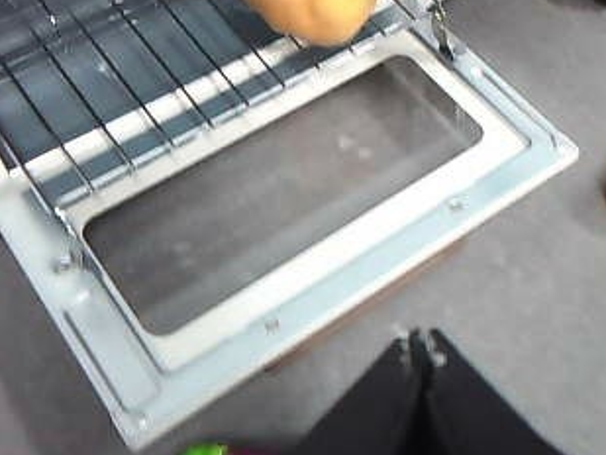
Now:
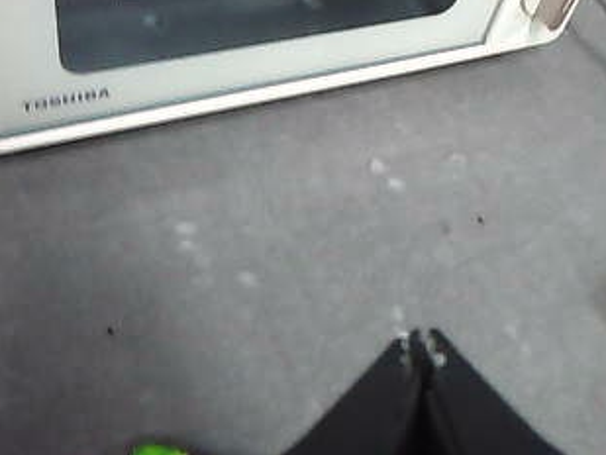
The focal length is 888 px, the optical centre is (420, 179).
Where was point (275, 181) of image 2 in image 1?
[253, 183]
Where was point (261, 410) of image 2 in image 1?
[287, 391]
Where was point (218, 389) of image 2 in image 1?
[245, 382]
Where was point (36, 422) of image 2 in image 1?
[93, 452]
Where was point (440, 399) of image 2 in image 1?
on the gripper
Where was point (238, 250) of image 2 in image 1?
[234, 255]
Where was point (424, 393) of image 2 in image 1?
on the gripper
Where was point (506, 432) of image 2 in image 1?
on the gripper
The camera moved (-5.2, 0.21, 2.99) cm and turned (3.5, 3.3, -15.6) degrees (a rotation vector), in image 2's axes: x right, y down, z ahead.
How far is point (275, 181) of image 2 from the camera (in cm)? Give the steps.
Same point in image 1: (253, 183)
Lens distortion: small
Without the rotation = (253, 183) rotated by (-3.5, -3.3, 15.6) degrees = (198, 184)
Disparity in x = 198 - 275 = -77 px
Pixels from centre = 198 - 420 = -222 px
Depth = (focal length * move right - pixels from centre * move ahead) / disparity = (888 * (-5.2) - (-222) * 2.99) / (-77) = (-4617.6 - (-663.78)) / (-77) = -3953.82 / (-77) = 51.3 cm
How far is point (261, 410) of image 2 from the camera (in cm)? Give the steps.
Same point in image 1: (287, 391)
Lens distortion: small
Without the rotation = (287, 391) rotated by (-3.5, -3.3, 15.6) degrees = (171, 399)
Disparity in x = 171 - 261 = -90 px
Pixels from centre = 171 - 420 = -249 px
Depth = (focal length * move right - pixels from centre * move ahead) / disparity = (888 * (-5.2) - (-249) * 2.99) / (-90) = (-4617.6 - (-744.51)) / (-90) = -3873.09 / (-90) = 43.0 cm
